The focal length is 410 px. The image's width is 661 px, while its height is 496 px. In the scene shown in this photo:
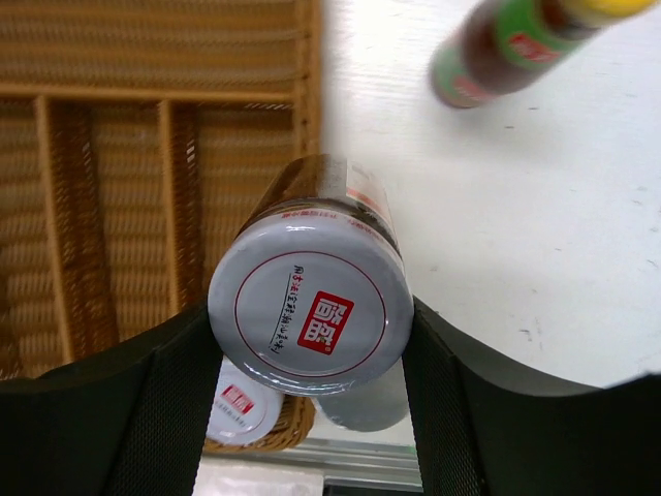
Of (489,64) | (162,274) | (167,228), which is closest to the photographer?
(489,64)

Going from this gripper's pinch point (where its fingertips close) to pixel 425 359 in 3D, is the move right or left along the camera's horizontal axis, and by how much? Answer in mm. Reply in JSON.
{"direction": "right", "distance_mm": 31}

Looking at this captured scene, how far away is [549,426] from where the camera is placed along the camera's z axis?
0.162 ft

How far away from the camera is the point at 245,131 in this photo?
0.318m

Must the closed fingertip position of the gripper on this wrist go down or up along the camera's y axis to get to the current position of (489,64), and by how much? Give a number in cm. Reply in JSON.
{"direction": "up", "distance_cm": 11.3}

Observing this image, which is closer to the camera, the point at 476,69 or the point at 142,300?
the point at 476,69

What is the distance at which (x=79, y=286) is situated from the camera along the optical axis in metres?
0.316

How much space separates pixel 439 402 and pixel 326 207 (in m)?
0.061

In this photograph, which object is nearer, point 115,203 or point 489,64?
point 489,64

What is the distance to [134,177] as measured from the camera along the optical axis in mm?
329

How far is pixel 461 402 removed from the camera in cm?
7.7

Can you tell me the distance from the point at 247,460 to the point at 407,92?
37.1cm

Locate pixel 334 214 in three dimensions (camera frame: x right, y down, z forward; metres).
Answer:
(0.001, -0.011, 0.116)

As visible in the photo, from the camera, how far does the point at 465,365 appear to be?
0.263 ft

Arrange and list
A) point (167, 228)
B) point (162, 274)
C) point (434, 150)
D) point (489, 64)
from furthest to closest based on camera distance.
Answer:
point (162, 274), point (434, 150), point (167, 228), point (489, 64)

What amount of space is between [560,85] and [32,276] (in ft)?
1.522

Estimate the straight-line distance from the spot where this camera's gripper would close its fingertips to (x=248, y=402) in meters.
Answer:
0.146

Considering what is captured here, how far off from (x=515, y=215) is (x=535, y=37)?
0.187m

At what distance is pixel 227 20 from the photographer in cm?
29.6

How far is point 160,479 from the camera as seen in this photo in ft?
0.294

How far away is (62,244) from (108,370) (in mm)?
271

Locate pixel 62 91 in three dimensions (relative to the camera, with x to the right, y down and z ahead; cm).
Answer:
(-17.5, -10.6, 26.1)

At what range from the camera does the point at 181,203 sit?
0.295 meters

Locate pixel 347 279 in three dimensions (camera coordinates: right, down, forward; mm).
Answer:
(5, 7, 114)

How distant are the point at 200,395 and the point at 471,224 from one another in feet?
0.899

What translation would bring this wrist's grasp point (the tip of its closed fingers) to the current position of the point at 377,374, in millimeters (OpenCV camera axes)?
(21, 22, -21)
